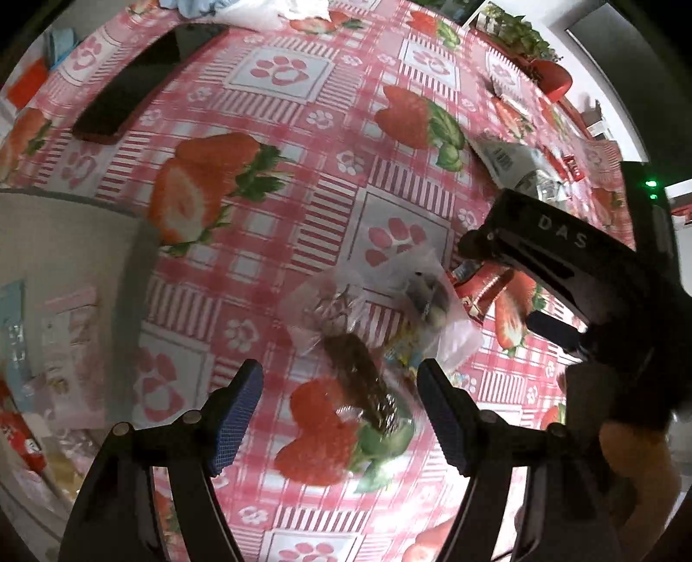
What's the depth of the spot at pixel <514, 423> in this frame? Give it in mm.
181
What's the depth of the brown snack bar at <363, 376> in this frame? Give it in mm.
139
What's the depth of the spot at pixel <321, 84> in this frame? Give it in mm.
157
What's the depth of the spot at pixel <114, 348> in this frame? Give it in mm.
108
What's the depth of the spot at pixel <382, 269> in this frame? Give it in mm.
156
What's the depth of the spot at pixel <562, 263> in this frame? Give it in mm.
73
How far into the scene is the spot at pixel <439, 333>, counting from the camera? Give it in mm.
142
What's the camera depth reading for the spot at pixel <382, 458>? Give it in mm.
147
